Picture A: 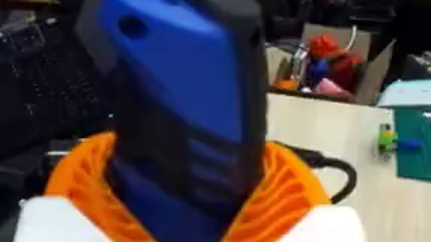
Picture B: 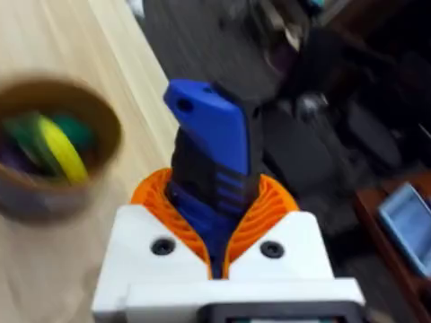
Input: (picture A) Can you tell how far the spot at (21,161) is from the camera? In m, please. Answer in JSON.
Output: {"result_m": 0.775}
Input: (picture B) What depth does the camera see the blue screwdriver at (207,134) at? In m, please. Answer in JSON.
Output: {"result_m": 0.158}
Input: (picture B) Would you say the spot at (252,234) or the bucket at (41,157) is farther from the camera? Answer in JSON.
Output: {"result": "bucket at (41,157)"}
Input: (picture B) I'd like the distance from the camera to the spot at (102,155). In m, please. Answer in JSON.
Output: {"result_m": 0.383}
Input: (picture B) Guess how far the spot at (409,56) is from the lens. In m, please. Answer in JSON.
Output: {"result_m": 2.412}
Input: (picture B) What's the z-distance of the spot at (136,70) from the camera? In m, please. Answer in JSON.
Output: {"result_m": 0.572}
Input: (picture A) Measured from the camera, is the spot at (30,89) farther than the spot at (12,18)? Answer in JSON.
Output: {"result": false}
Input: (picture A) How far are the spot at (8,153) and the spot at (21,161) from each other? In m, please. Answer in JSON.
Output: {"result_m": 0.037}
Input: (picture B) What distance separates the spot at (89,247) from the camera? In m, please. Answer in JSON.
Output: {"result_m": 0.377}
